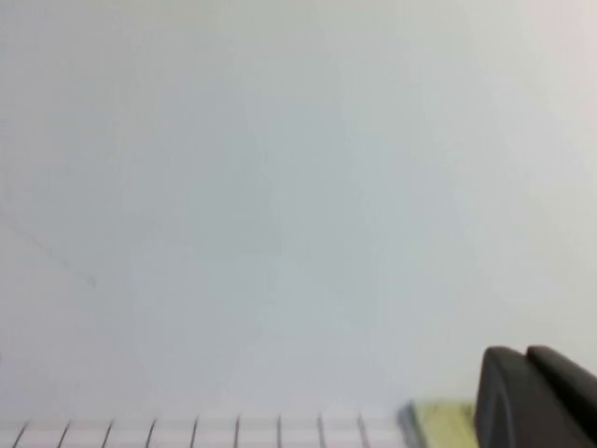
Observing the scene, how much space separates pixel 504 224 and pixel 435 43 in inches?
7.70

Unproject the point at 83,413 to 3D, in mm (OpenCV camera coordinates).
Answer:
(-235, 196, 630)

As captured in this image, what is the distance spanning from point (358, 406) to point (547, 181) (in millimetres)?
321

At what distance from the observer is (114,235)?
1.829 ft

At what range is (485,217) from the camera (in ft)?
1.898

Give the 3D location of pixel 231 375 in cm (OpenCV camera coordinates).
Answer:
(-7.1, 15.4, 62.5)

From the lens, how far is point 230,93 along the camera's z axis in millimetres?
520

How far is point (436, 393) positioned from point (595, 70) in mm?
378

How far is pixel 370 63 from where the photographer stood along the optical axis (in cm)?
52.0

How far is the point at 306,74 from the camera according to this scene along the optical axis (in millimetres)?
519

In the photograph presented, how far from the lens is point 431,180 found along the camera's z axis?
22.07 inches

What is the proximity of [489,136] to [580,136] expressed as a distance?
9.0 cm

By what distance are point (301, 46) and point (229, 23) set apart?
6.7cm

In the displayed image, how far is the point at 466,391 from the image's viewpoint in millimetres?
659

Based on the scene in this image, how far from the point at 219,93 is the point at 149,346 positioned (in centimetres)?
27.6

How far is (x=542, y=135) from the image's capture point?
0.554 m

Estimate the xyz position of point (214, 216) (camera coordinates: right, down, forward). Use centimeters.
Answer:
(-8.1, -2.0, 55.7)

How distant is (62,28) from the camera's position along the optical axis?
1.621ft
